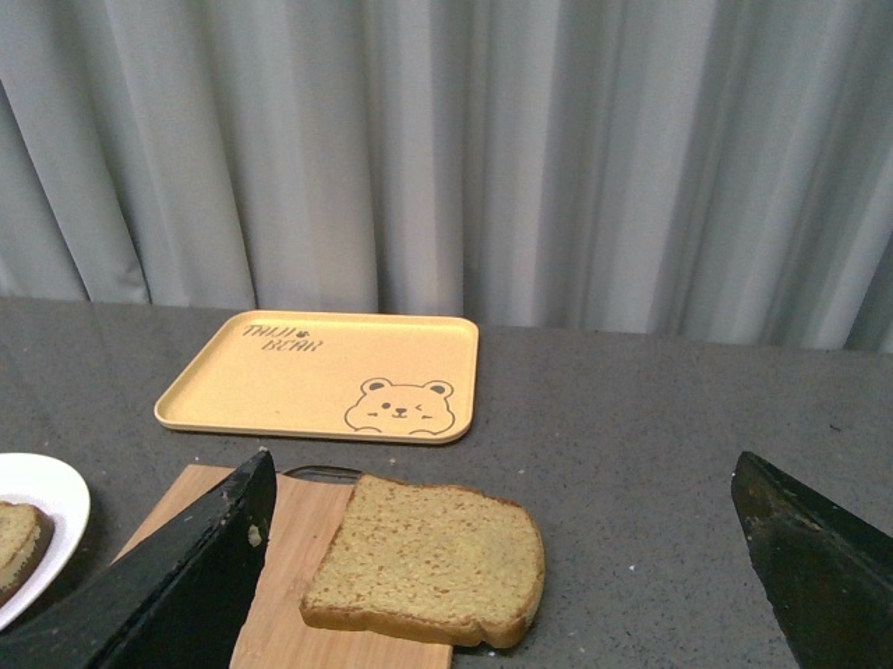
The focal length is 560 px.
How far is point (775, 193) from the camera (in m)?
0.593
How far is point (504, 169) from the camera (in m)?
0.646
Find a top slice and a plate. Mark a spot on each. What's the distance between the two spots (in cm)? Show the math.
Top slice: at (426, 563), depth: about 36.5 cm
Plate: at (42, 481), depth: about 43.6 cm
Difference in the image plane: about 30.9 cm
Depth difference = 43.6 - 36.5 = 7.1 cm
Distance = sqrt(difference in the image plane^2 + depth difference^2) = sqrt(30.9^2 + 7.1^2) = 31.7 cm
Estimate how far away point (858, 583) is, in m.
0.072
